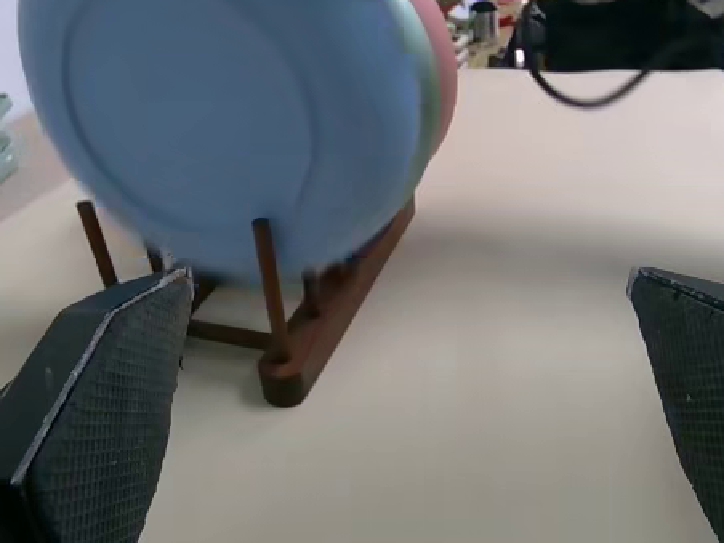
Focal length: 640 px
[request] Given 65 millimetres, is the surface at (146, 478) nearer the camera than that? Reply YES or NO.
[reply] NO
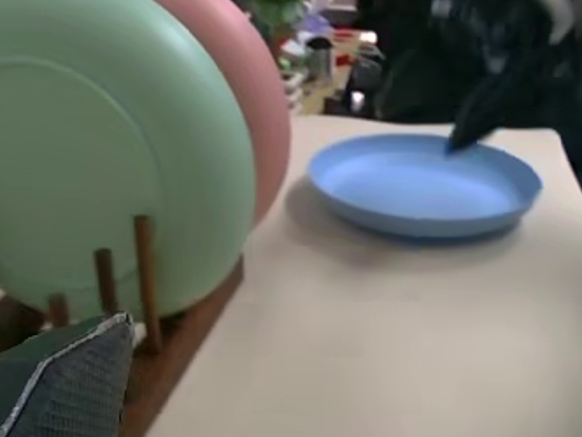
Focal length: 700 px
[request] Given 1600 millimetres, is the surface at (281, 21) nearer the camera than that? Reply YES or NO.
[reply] YES
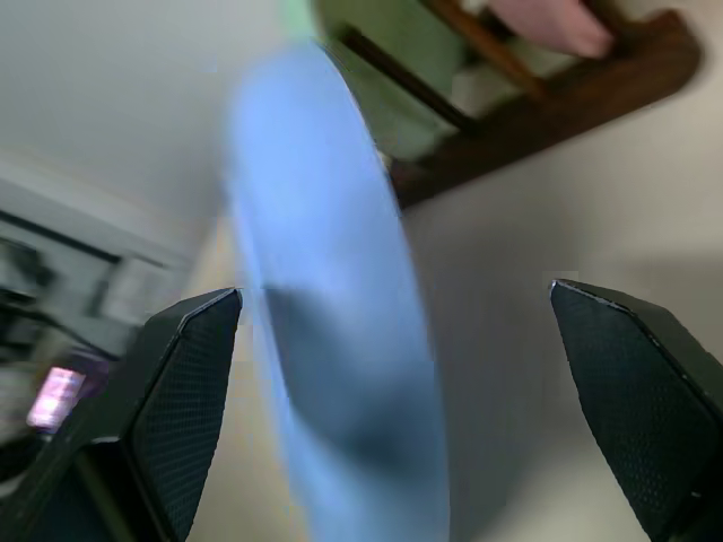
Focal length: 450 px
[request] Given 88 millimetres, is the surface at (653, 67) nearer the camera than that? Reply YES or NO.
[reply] NO
